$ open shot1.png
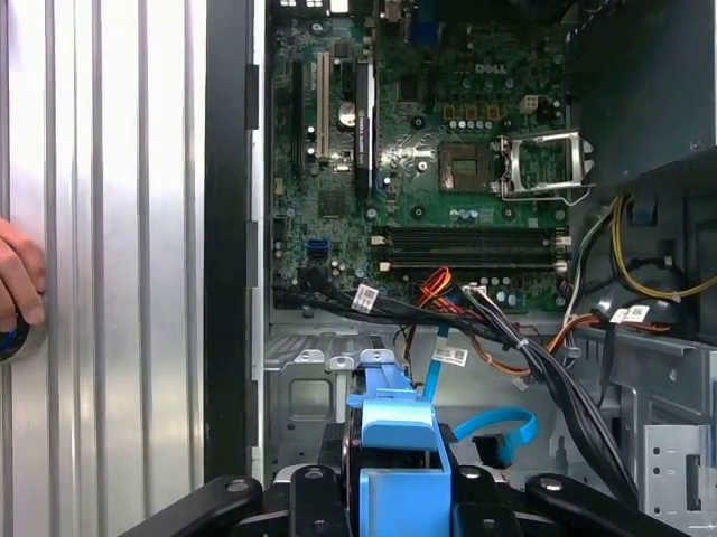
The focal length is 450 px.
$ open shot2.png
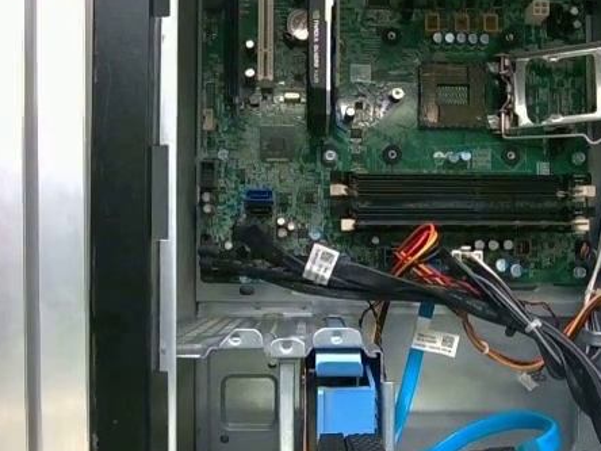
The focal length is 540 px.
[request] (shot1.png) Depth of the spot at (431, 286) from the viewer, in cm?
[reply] 30.5 centimeters
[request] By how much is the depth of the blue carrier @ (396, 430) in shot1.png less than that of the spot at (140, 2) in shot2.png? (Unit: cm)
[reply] 6.6 centimeters
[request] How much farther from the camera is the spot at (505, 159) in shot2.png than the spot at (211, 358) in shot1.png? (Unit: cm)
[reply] 13.0 centimeters
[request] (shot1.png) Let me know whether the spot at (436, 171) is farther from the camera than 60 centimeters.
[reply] No
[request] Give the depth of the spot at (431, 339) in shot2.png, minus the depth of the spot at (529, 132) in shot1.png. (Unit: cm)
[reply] -7.7 centimeters
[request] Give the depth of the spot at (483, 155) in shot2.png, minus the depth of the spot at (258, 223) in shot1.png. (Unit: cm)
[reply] 12.4 centimeters
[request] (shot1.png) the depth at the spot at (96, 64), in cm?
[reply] 38.7 centimeters
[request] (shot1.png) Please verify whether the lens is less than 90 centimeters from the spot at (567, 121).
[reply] Yes
